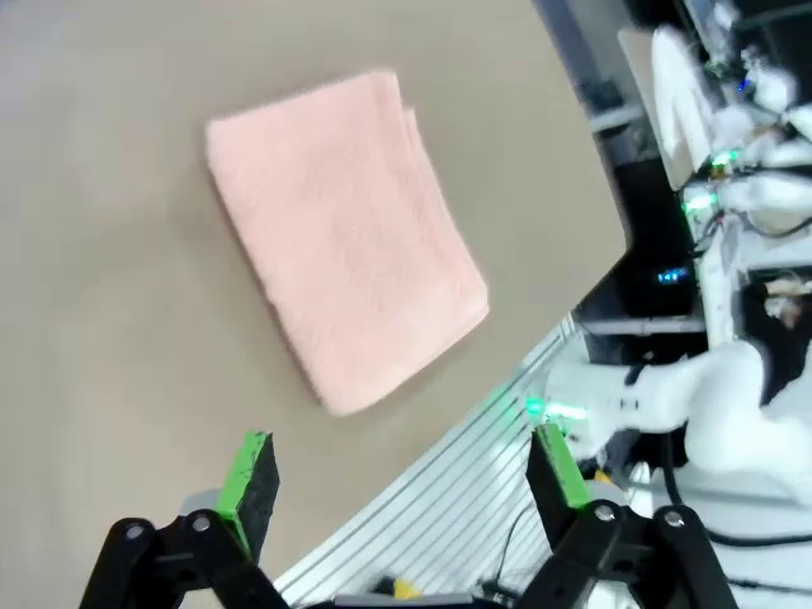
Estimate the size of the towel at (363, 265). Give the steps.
Actual size ≈ 25.5 cm
Edge pixels: (294, 98), (409, 376)
Size in pixels = √((409 - 294)² + (376 - 98)²) = 301 px
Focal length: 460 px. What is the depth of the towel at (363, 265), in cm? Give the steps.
Distance from the camera = focal length · actual size / size in pixels = 460 · 25.5 / 301 = 39.0 cm
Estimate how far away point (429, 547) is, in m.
0.66
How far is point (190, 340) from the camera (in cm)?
33.9
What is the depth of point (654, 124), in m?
1.33
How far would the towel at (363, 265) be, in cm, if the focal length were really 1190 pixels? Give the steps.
Distance from the camera = focal length · actual size / size in pixels = 1190 · 25.5 / 301 = 100.8 cm
